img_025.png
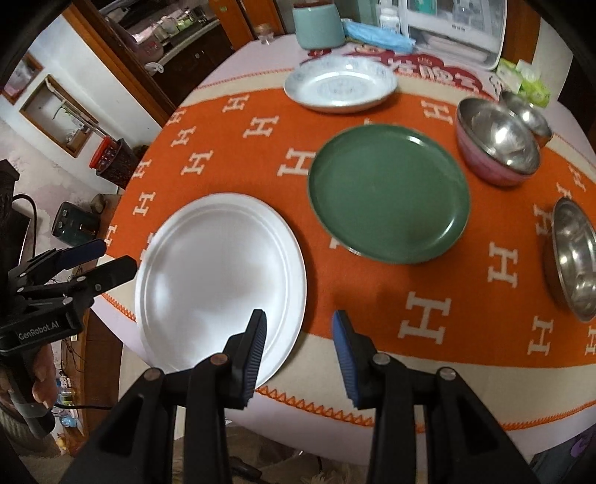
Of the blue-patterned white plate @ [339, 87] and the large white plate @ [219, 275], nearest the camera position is the large white plate.
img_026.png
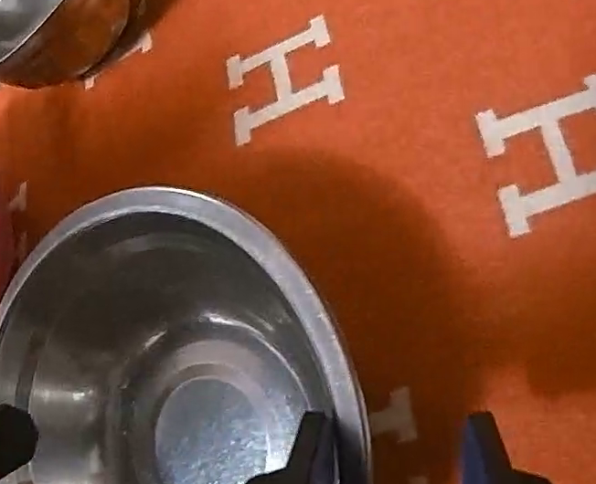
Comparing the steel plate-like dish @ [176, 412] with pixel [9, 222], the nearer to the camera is the steel plate-like dish @ [176, 412].
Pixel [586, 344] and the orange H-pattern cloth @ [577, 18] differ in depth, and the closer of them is pixel [586, 344].
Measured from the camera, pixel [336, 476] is 4.5 inches away.
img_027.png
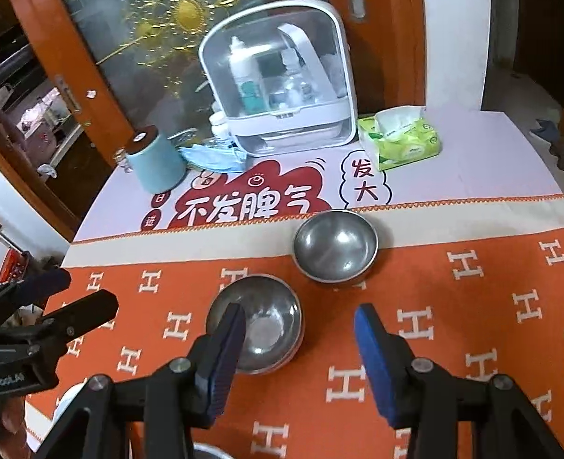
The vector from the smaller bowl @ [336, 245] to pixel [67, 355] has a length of 22.5 inches.
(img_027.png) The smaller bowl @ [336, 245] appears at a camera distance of 15.1 inches.
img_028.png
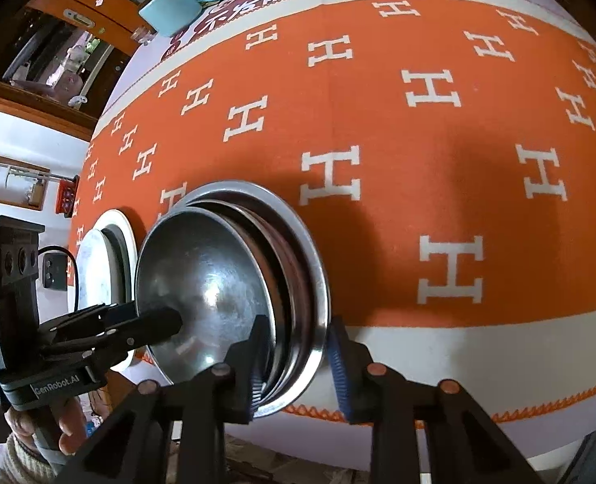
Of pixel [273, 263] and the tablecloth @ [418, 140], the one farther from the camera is the tablecloth @ [418, 140].
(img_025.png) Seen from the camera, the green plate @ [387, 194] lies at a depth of 8.7 inches.
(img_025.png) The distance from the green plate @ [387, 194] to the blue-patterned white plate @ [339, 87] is 8.7 inches.
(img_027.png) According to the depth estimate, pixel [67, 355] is 16.7 inches from the camera.
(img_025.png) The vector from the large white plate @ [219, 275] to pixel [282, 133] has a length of 8.3 inches.
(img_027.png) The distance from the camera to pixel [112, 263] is 21.1 inches.
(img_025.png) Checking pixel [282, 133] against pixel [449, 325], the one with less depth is pixel [449, 325].
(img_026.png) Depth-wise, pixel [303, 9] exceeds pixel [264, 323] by 2.0 inches.
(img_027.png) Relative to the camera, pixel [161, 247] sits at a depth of 20.6 inches.
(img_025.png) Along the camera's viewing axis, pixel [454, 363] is 6.3 inches out.
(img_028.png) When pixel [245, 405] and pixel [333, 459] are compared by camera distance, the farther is pixel [333, 459].
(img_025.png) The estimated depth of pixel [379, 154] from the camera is 9.2 inches.
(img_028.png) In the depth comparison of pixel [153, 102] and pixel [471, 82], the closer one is pixel [471, 82].
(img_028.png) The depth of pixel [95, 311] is 5.8 inches.
